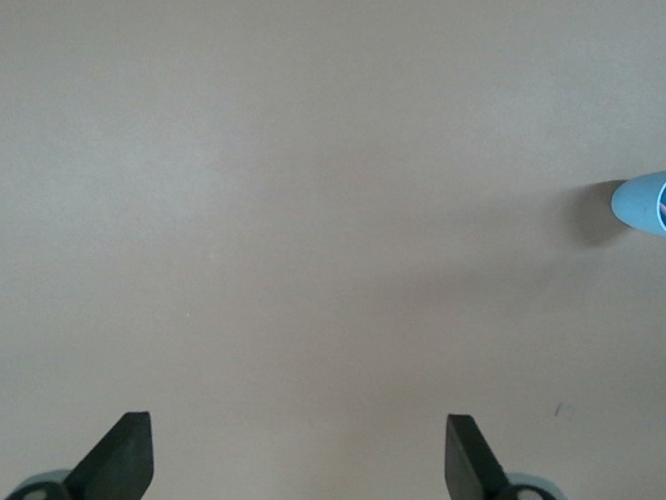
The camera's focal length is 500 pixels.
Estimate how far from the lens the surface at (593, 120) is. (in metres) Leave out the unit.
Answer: 0.608
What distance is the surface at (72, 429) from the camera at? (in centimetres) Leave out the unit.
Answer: 63.5
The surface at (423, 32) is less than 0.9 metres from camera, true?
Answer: yes
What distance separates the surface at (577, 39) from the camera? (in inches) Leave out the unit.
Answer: 23.4
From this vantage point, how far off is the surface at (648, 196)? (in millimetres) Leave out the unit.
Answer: 544
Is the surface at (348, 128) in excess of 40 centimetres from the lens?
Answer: yes
